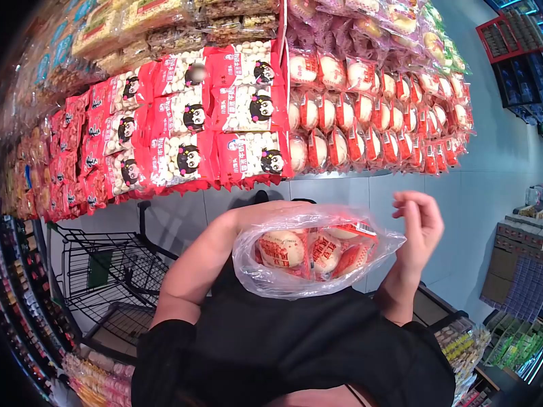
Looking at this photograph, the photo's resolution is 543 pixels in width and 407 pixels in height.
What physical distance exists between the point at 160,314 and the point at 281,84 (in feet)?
1.39

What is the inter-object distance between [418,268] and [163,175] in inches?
15.88

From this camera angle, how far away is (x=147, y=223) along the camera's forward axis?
1.40 meters

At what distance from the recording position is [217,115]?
264mm

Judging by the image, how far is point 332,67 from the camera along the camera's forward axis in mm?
307

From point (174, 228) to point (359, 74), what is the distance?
153.6 centimetres

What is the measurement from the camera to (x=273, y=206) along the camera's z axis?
0.31 m

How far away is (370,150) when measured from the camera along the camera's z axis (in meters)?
0.37

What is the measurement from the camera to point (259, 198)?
1.44 meters

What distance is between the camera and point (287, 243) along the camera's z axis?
0.25 meters

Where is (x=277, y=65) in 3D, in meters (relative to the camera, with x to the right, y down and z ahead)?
(0.003, -0.221, 0.282)

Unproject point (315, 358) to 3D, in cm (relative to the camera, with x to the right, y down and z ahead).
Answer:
(4.3, 16.7, 17.5)

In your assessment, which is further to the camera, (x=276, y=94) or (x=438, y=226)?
(x=276, y=94)

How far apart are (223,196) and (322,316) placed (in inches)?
51.90

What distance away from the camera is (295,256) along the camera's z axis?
10.20 inches

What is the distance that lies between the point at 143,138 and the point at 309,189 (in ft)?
4.11

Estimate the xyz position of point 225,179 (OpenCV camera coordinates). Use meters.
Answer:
(-0.069, -0.036, 0.305)

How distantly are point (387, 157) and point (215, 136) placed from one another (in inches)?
12.92

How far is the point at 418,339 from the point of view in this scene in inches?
7.61

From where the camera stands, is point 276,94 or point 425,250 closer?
point 425,250
